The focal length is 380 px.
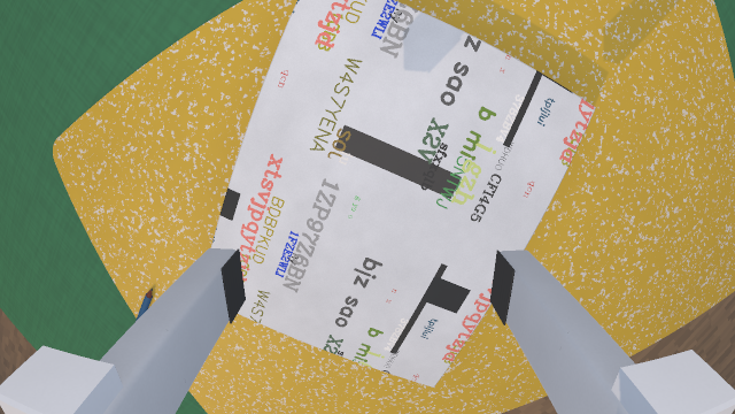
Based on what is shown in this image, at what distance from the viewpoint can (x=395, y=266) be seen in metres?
0.248

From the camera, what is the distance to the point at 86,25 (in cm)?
23.8

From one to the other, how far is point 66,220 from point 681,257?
59.4cm

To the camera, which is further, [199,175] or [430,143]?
[199,175]

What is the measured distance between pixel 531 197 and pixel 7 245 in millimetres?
552

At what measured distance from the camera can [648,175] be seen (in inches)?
9.78

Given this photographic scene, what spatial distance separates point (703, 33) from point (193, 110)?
425 mm

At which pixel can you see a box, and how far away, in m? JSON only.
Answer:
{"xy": [391, 182], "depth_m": 0.232}

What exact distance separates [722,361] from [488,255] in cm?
198.9

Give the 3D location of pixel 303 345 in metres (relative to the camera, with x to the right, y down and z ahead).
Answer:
(-0.055, 0.119, 0.309)

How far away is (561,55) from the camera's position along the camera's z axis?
229mm

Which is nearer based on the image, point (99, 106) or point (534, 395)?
point (99, 106)

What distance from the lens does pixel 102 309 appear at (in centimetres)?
32.0

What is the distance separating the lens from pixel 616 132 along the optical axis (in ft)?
0.792

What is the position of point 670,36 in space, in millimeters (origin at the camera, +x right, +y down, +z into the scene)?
(243, -137, 214)

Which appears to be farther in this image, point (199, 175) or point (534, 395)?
point (534, 395)

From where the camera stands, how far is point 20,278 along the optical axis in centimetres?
32.3

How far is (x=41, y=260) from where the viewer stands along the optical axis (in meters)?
0.310
